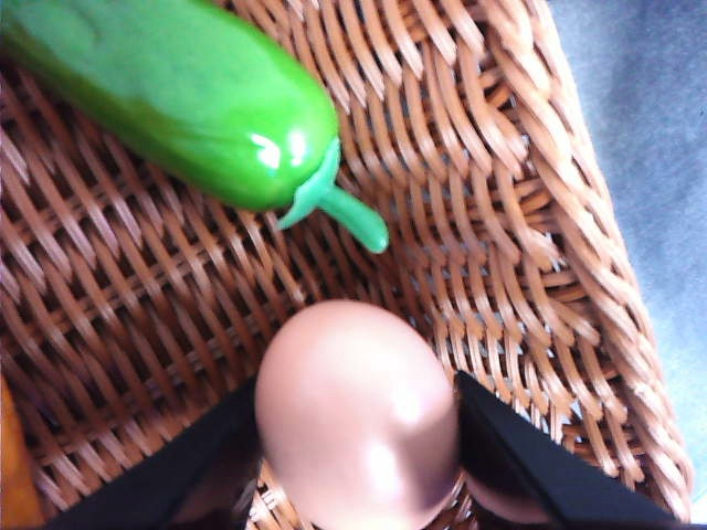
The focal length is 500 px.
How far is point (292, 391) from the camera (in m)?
0.095
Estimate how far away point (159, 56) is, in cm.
8.3
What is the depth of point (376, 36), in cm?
10.0
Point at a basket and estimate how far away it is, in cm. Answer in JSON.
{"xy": [520, 210], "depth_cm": 10.1}
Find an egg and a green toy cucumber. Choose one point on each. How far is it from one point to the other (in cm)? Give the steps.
Egg: pixel (358, 415), depth ≈ 9.1 cm
Green toy cucumber: pixel (167, 95), depth ≈ 8.4 cm
Gap across the image ≈ 6.4 cm
Depth gap = 9.1 - 8.4 = 0.7 cm
Distance = √(gap across the image² + depth gap²) = √(6.4² + 0.7²) = 6.4 cm
